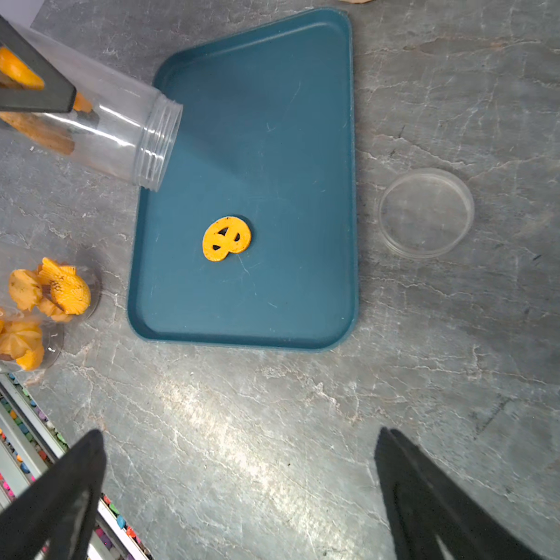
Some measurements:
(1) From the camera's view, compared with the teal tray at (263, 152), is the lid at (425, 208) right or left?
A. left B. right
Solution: B. right
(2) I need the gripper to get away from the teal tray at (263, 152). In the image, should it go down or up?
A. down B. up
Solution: A. down
